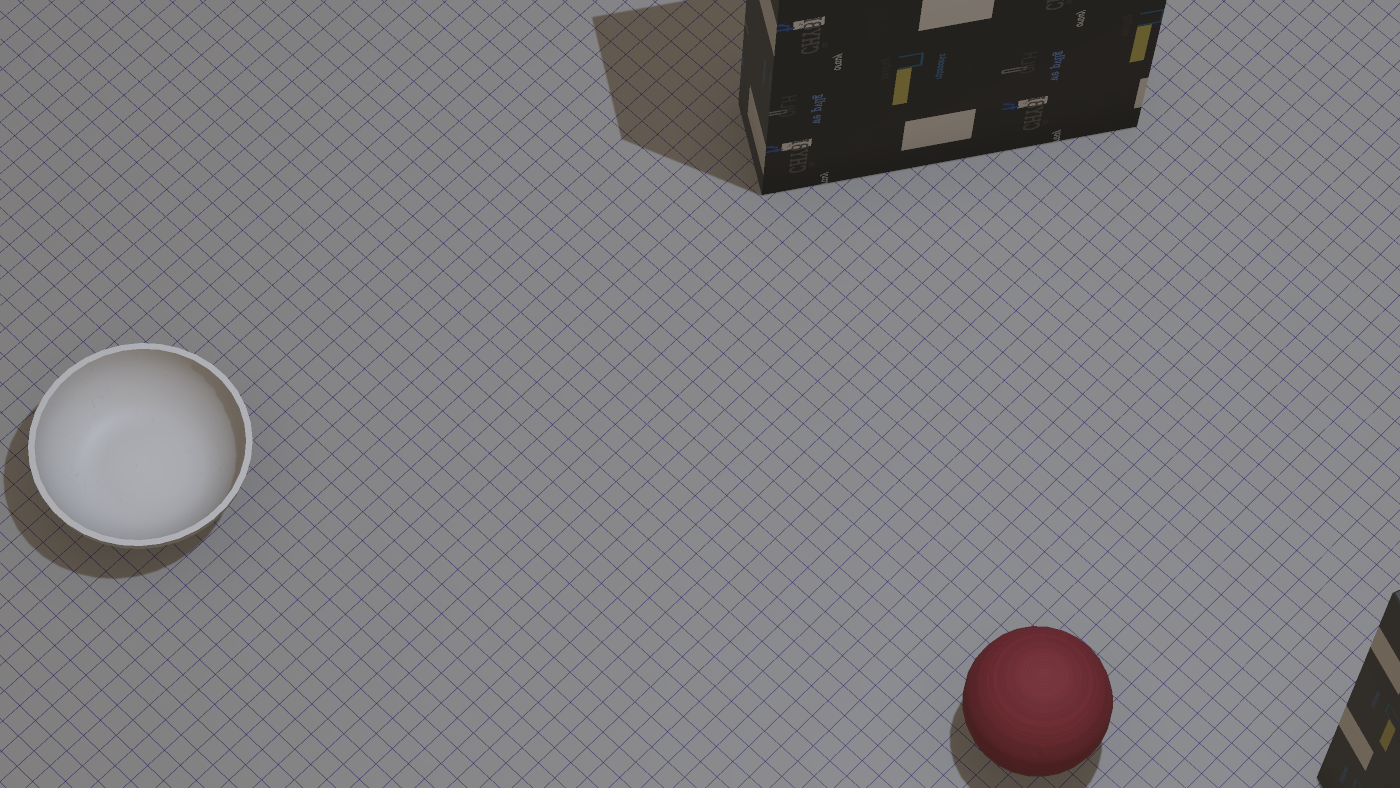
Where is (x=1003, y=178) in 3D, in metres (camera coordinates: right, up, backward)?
(0.147, 0.104, -2.320)

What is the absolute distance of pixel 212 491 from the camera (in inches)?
87.66

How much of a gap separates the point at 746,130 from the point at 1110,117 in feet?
0.578

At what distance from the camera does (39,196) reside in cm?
230.0

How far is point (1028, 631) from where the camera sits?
2.157 metres

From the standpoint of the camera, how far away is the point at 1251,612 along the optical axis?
7.302 ft

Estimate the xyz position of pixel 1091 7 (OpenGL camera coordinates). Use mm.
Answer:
(181, 179, -2213)

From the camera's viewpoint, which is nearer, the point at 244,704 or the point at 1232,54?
the point at 244,704

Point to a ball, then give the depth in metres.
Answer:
[1037, 701], 2.133 metres

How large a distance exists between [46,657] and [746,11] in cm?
44.3

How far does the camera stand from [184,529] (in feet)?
7.196

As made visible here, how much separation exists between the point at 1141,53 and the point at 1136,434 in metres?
0.180

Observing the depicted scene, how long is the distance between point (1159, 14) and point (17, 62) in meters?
0.555

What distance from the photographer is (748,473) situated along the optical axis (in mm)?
2248

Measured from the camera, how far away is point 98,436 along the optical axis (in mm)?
2242

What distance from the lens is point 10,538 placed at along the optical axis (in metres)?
2.223
